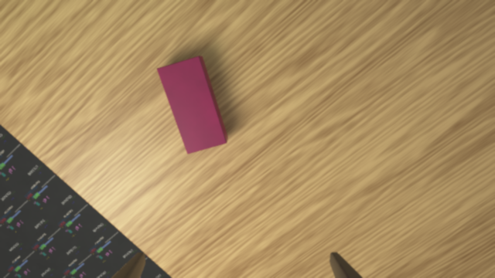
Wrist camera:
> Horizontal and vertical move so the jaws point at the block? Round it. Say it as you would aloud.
Left by six centimetres and up by five centimetres.
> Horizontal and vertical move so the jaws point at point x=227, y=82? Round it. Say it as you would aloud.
Left by one centimetre and up by seven centimetres.
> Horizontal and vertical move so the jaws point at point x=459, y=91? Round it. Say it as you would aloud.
Right by twenty-nine centimetres and up by six centimetres.
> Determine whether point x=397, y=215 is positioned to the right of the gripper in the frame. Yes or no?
Yes.
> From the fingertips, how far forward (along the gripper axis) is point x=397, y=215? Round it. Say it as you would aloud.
Twenty-five centimetres.
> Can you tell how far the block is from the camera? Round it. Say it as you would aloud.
Thirty-five centimetres.
